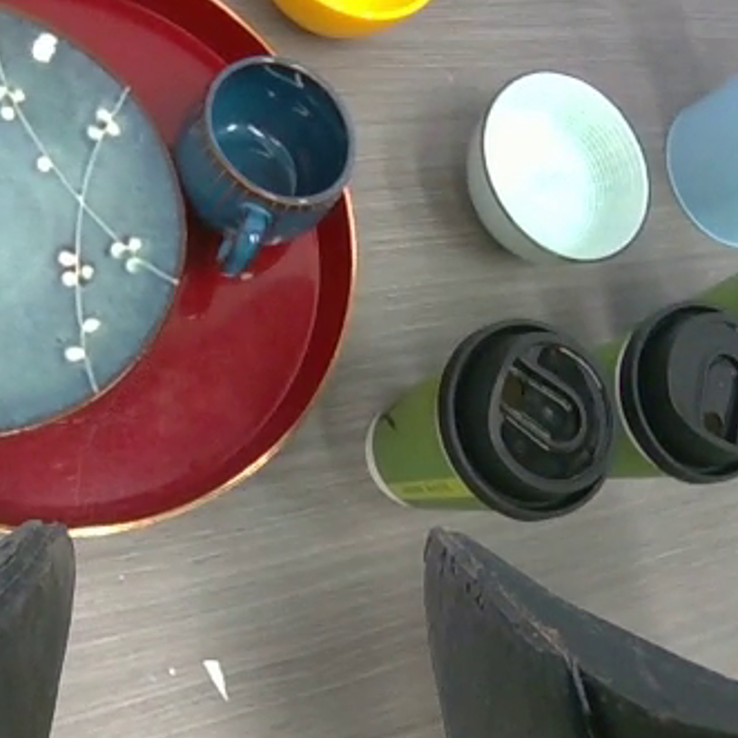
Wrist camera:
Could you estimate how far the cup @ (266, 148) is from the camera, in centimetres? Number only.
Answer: 46.4
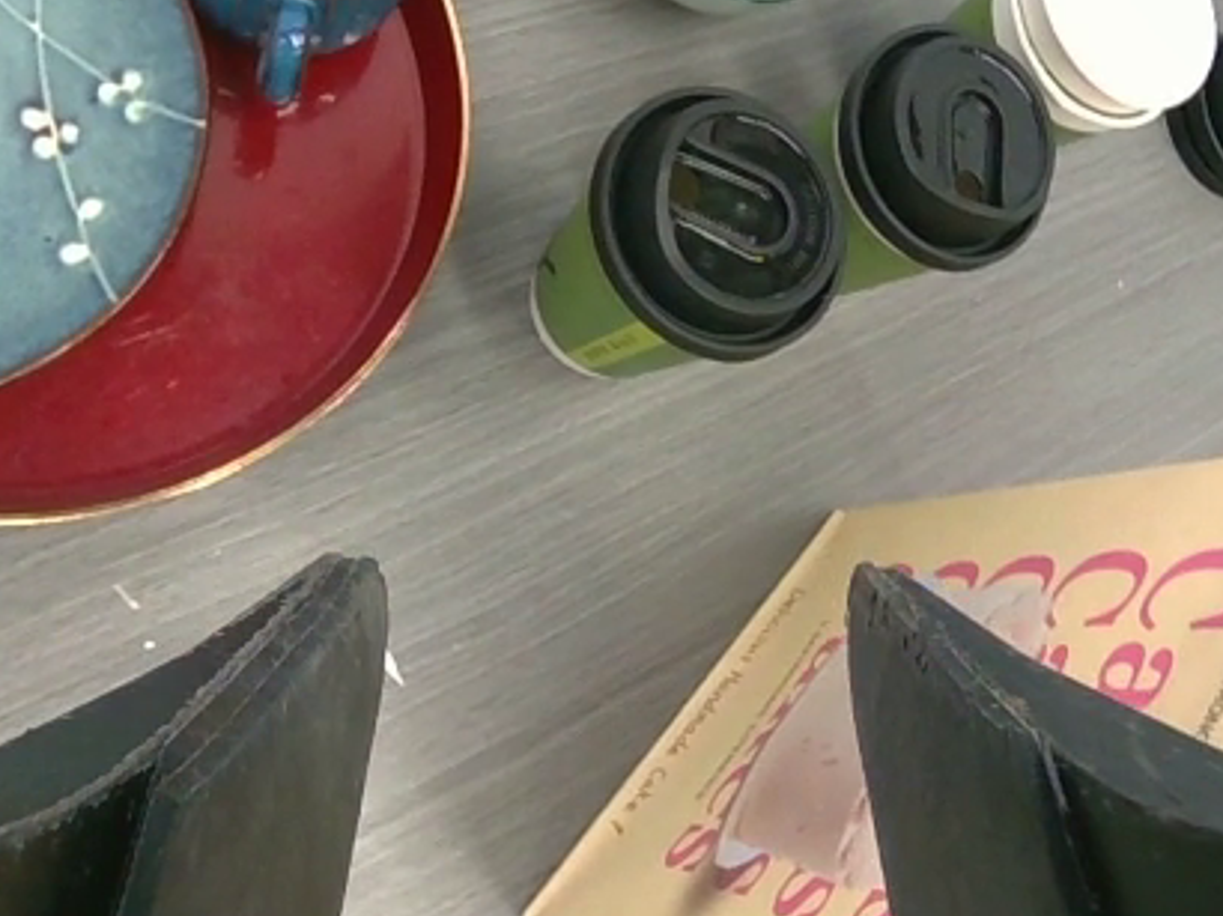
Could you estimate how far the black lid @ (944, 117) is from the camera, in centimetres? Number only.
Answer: 40.4
